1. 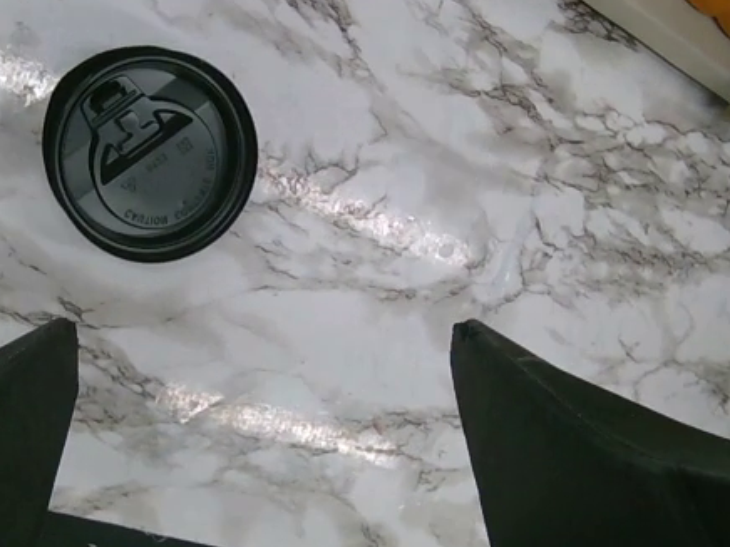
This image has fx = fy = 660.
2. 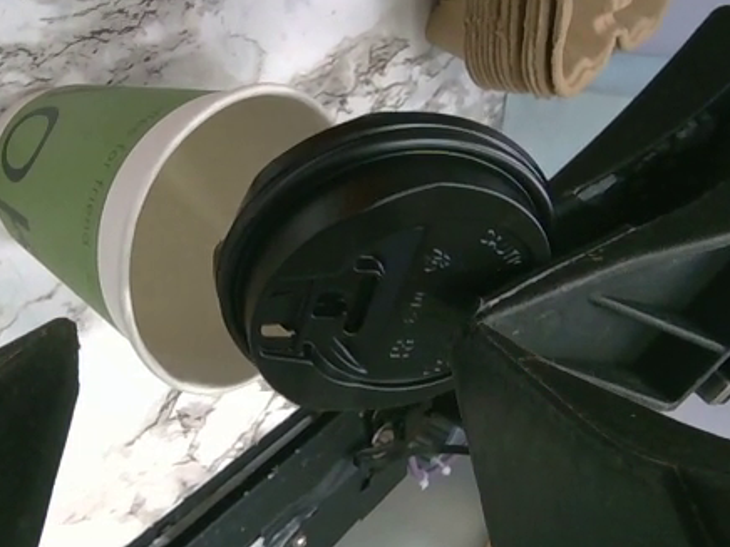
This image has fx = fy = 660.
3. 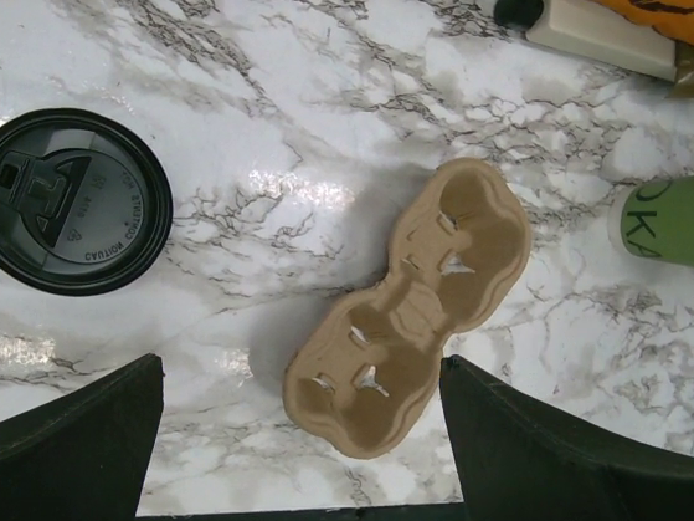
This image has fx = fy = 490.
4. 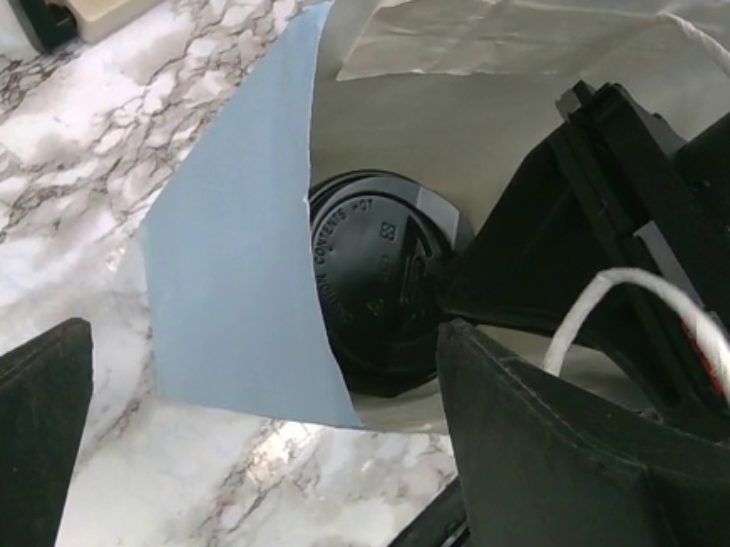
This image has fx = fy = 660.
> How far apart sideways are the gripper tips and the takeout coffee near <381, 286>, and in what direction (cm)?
Right by 4.0 centimetres.
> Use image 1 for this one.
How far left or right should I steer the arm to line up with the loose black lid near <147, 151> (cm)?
Left by 5.9 centimetres.
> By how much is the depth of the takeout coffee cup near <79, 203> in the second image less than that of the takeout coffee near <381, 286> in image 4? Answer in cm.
8.1 centimetres.
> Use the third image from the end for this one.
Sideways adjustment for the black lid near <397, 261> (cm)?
Right by 3.0 centimetres.
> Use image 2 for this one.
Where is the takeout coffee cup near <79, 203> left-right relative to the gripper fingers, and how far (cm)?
Left by 4.9 centimetres.
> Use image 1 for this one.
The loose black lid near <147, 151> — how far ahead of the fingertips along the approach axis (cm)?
14.4 centimetres.
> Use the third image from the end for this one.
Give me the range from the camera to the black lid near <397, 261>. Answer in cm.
14.6 centimetres.
